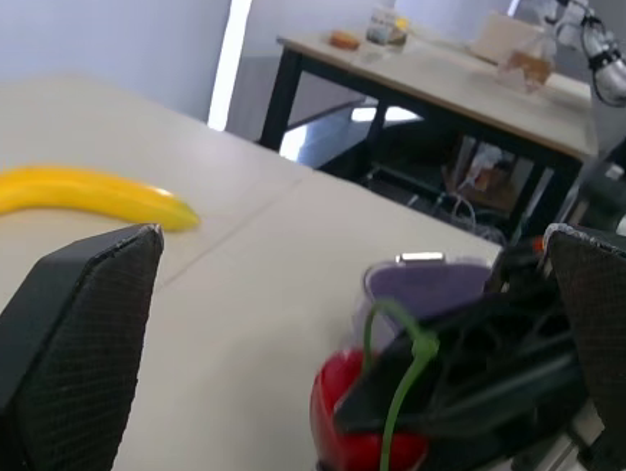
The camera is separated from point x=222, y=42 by 127.7 cm.
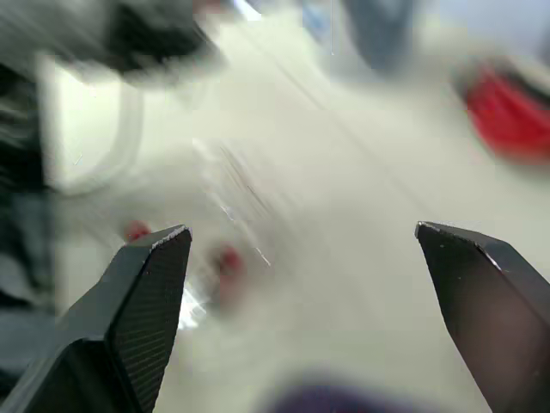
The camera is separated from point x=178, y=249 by 9.0 cm.
